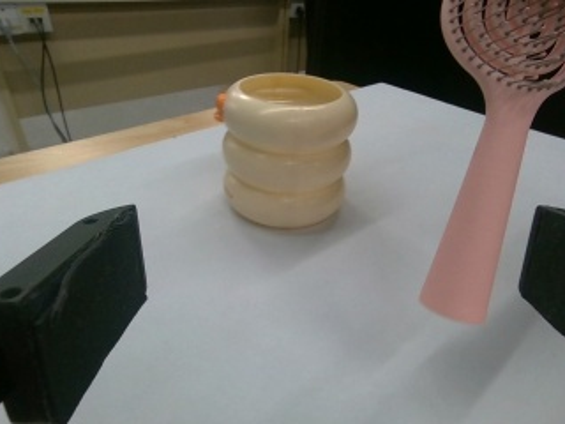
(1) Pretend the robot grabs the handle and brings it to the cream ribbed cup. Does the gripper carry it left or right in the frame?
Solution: left
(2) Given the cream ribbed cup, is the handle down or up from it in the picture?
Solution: down
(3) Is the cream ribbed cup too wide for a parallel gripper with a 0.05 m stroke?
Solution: yep
